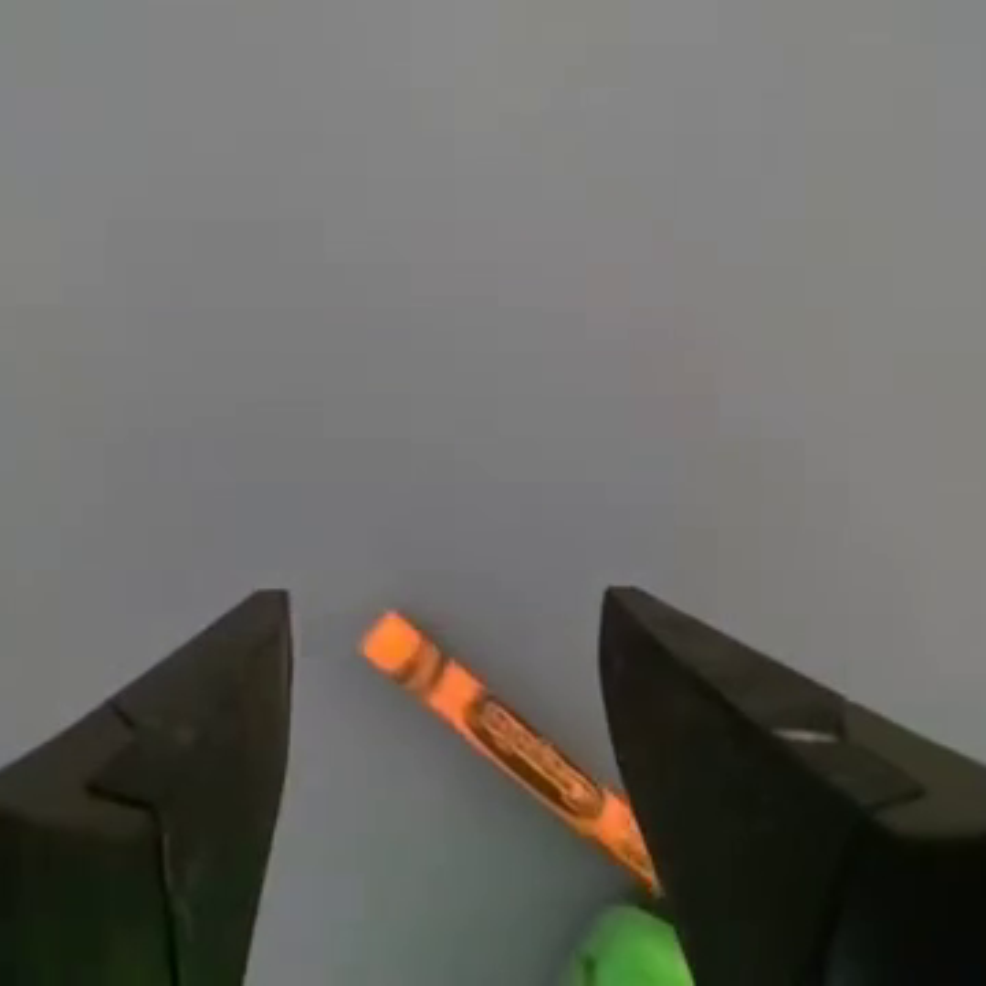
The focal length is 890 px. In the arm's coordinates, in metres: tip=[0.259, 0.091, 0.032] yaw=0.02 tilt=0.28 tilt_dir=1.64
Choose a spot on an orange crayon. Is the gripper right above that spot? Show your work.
Orange crayon: at (436, 680)
Going straight down, the gripper lands at: (430, 580)
Gap right in the picture ≈ 0.001 m
Gap up in the picture ≈ -0.016 m
Picture right, in the arm's axes = (cos(yaw), sin(yaw)) = (cos(0.02), sin(0.02)) = (1.000, 0.020)
Picture up, in the arm's axes = (-sin(yaw), cos(yaw)) = (-0.020, 1.000)
Move = gap right × picture right + gap up × picture up = 0.001 × (1.000, 0.020) + (-0.016) × (-0.020, 1.000) = (0.001, -0.016) m
Goal = tip + move = (0.259, 0.091) + (0.001, -0.016) = (0.260, 0.075) m
Distance to move = √(0.001² + (-0.016)²) = 0.016 m
Lined up (within 0.02 m)? 0.016 < 0.02, so yes
